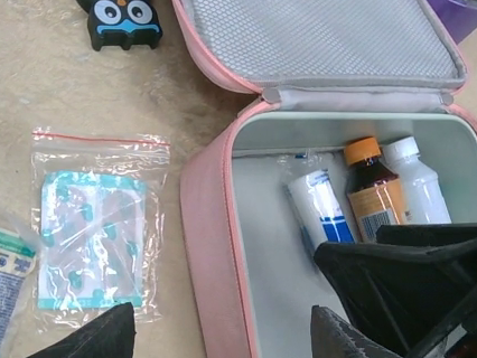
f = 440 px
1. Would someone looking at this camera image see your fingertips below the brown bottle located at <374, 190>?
Yes.
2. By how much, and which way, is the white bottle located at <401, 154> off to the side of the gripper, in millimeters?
About 146 mm right.
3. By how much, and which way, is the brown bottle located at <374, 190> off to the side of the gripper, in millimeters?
About 114 mm right.
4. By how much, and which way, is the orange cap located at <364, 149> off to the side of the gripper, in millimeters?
About 108 mm right.
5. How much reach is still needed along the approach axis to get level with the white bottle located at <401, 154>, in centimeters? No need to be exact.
The white bottle located at <401, 154> is 23 cm ahead.
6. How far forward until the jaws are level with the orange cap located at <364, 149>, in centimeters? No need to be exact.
22 cm.
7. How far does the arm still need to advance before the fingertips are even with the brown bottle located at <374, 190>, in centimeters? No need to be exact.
19 cm along the approach axis.
